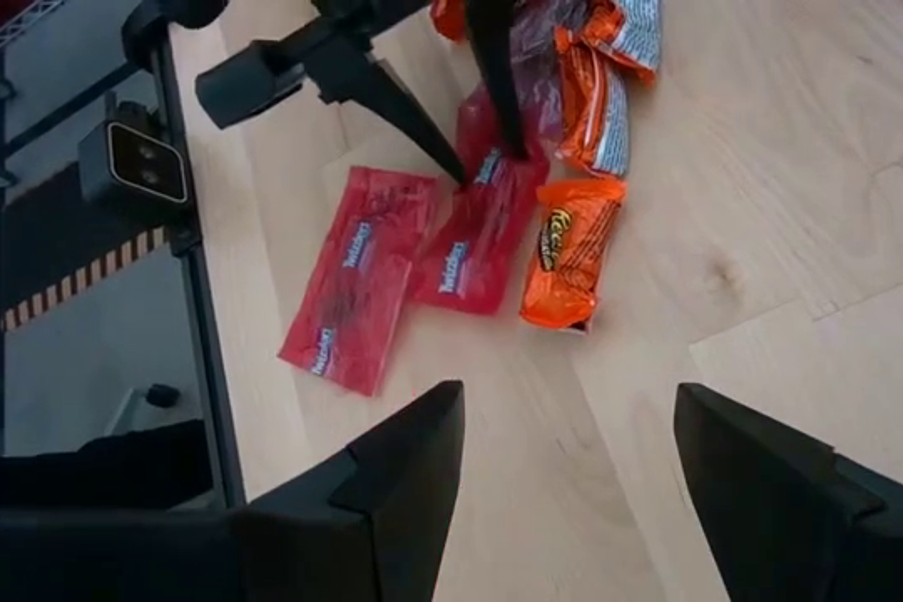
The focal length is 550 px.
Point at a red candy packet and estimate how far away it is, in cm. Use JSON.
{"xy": [341, 331], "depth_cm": 27.7}
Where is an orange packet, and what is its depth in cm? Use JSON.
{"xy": [579, 201], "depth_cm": 23.5}
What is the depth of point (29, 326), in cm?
178.1
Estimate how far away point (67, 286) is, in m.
1.760
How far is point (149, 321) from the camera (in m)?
1.593
